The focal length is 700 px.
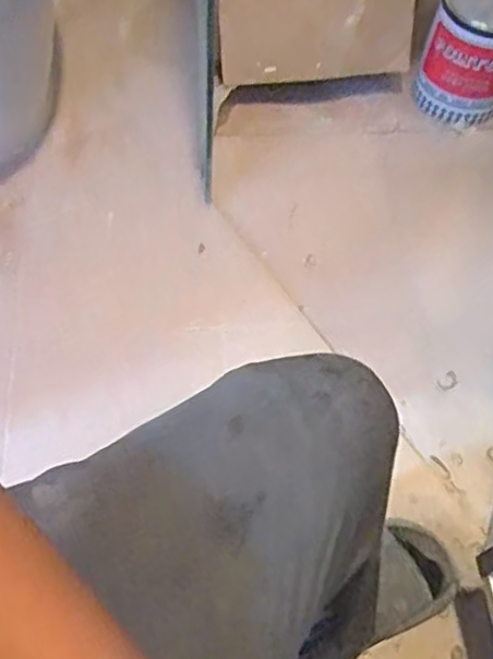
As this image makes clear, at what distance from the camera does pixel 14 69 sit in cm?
98.2

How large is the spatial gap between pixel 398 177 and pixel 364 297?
0.247 meters

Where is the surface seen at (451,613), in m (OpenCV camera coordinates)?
(0.234, 0.327, 0.876)

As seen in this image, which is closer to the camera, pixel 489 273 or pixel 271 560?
pixel 271 560

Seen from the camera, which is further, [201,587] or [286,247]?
[286,247]

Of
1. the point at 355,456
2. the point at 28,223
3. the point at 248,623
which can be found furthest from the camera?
the point at 28,223

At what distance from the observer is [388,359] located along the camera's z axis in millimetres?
1066

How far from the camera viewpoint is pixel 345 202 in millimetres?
1197

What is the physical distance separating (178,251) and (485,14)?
0.634m

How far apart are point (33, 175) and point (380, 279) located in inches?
23.65

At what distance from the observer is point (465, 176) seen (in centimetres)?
122.2

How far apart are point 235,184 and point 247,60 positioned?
0.217 meters

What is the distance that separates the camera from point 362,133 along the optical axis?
1.249 m

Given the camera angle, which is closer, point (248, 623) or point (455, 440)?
point (248, 623)

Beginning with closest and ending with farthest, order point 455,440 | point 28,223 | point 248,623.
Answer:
point 248,623, point 455,440, point 28,223

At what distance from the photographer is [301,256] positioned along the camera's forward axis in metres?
1.138

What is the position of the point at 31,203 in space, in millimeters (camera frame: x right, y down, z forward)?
(-360, -211, 1125)

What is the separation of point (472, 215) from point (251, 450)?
885 millimetres

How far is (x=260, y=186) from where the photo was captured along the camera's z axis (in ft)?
3.846

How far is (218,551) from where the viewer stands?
1.326 feet

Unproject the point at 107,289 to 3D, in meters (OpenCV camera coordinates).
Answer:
(-0.226, -0.065, 1.118)

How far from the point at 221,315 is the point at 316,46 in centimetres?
49.7

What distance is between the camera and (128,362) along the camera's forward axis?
3.687ft
